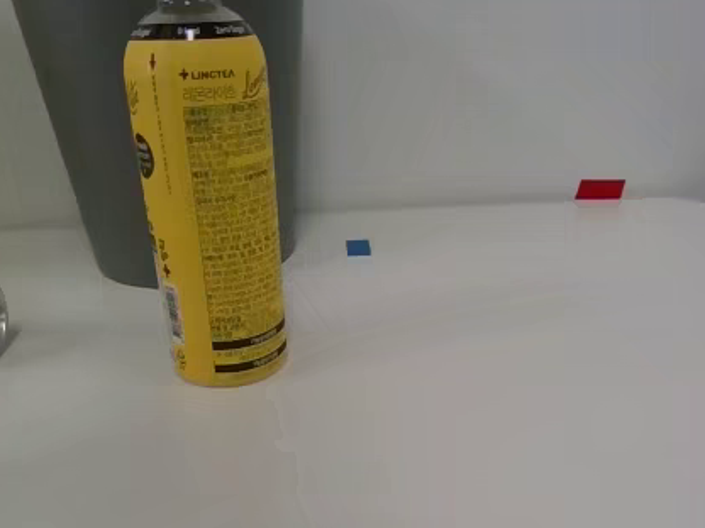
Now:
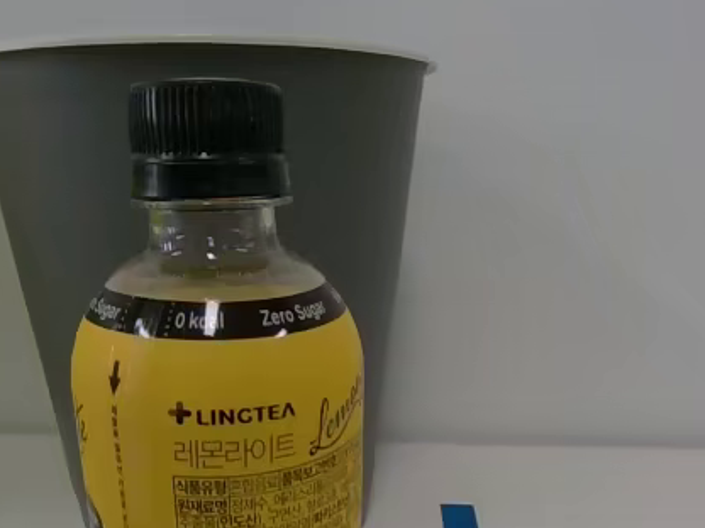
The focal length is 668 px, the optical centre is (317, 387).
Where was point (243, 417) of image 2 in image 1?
[211, 75]
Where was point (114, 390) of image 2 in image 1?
[152, 67]
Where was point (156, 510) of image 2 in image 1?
[176, 127]
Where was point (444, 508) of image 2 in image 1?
[348, 242]
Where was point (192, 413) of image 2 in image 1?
[189, 74]
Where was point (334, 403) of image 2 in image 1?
[252, 74]
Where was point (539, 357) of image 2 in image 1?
[414, 138]
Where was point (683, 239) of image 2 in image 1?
[510, 36]
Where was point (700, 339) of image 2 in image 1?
[529, 115]
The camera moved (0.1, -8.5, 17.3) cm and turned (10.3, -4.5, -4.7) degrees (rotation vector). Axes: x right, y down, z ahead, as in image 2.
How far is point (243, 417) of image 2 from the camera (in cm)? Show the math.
Match in image 1: (211, 75)
Lens distortion: small
Without the rotation = (211, 75) rotated by (-10.3, 4.5, 4.7) degrees = (289, 208)
Disparity in y = 208 − 417 = -209 px
Pixels from centre = 208 − 387 = -179 px
Depth = (focal length × move down − pixels from centre × move ahead) / disparity = (668 × (-8.5) − (-179) × 17.3) / (-209) = (-5678 − (-3096.7)) / (-209) = -2581.3 / (-209) = 12.4 cm
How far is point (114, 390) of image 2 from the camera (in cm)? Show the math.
Match in image 1: (152, 67)
Lens distortion: small
Without the rotation = (152, 67) rotated by (-10.3, 4.5, 4.7) degrees = (236, 198)
Disparity in y = 198 − 390 = -192 px
Pixels from centre = 198 − 387 = -189 px
Depth = (focal length × move down − pixels from centre × move ahead) / disparity = (668 × (-8.5) − (-189) × 17.3) / (-192) = (-5678 − (-3269.7)) / (-192) = -2408.3 / (-192) = 12.5 cm
